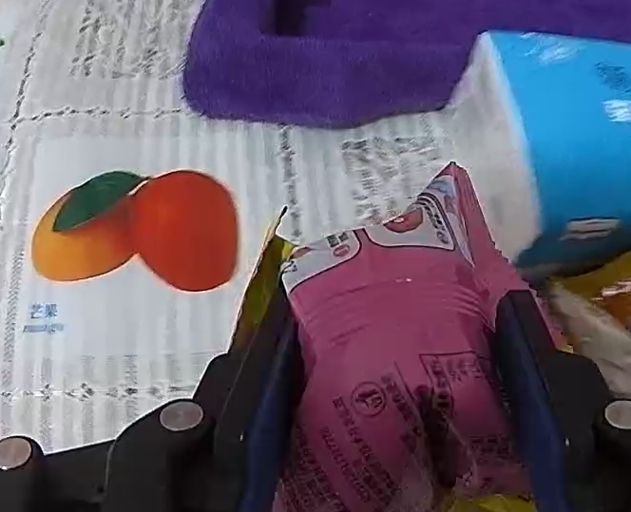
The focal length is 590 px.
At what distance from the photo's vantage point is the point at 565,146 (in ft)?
0.58

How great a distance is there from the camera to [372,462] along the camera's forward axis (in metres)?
0.09

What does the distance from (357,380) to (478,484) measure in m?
0.03

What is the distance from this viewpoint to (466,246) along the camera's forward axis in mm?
113

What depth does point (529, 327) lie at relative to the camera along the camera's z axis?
96 mm

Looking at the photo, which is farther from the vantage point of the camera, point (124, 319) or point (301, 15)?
point (301, 15)

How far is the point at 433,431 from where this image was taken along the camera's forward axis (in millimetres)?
95

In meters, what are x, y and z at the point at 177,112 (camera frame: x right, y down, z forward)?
(-0.061, -0.060, 0.244)

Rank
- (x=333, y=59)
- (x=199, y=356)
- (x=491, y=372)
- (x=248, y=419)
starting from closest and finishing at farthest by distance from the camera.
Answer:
(x=248, y=419) → (x=491, y=372) → (x=199, y=356) → (x=333, y=59)

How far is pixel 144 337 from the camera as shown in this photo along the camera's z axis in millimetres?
199

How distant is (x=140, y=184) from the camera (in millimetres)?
226

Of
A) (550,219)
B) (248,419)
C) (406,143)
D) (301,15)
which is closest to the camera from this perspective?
(248,419)

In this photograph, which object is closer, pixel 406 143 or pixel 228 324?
pixel 228 324

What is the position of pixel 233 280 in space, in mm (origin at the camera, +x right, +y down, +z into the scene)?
(-30, 9, 211)

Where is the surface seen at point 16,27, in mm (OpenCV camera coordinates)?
(-162, -111, 261)

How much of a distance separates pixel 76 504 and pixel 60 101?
0.21 m

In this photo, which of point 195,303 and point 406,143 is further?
point 406,143

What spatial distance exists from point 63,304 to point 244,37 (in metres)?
0.12

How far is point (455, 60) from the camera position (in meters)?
0.22

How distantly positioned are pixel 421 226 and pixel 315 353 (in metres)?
0.03

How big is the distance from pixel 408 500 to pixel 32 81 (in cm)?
24.4

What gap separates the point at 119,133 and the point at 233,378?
0.18m

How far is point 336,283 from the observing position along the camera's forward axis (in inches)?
4.27
